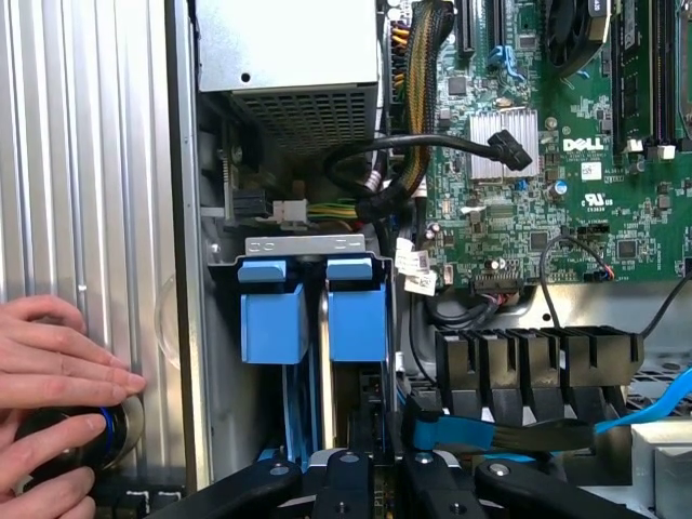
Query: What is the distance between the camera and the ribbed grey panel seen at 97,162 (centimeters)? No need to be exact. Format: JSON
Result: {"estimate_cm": 32}
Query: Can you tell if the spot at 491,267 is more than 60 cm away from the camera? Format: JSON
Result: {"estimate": false}
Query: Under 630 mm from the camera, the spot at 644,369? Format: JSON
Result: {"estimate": true}
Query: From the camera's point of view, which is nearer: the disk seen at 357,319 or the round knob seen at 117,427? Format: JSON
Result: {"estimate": "disk"}
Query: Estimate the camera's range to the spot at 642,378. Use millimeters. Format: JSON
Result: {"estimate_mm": 280}
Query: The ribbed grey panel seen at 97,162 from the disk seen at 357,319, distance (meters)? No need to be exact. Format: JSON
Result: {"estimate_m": 0.28}
